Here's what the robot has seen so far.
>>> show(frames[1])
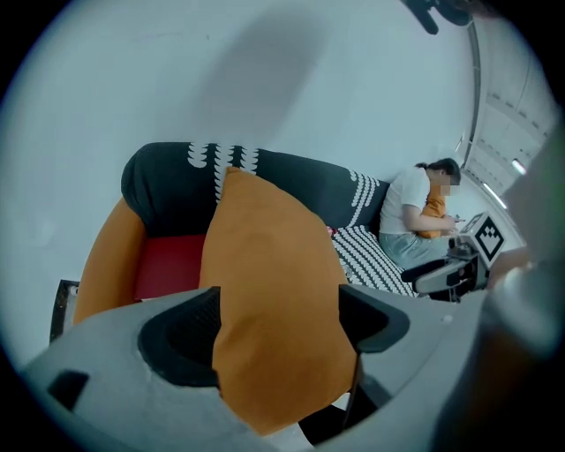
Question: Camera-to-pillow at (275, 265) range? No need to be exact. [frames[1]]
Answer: 19 cm

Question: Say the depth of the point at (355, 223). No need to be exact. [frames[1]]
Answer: 76 cm

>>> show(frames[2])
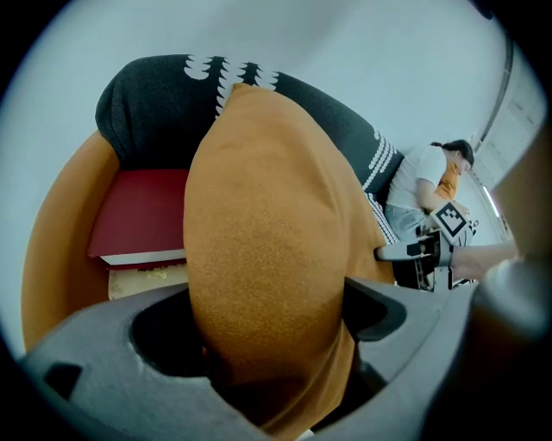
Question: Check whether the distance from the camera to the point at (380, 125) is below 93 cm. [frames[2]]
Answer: Yes

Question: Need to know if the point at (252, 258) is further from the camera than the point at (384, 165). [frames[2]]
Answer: No

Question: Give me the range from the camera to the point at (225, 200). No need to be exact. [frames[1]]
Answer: 25 cm

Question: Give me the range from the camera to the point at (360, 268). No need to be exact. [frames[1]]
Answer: 53 cm

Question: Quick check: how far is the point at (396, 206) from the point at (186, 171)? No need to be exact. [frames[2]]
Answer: 97 cm

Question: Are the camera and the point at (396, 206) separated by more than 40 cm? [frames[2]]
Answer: Yes

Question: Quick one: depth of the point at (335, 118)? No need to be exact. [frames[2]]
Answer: 31 cm

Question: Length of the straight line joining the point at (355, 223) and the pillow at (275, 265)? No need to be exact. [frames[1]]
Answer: 73 cm

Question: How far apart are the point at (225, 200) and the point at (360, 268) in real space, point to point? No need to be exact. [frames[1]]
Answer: 59 cm

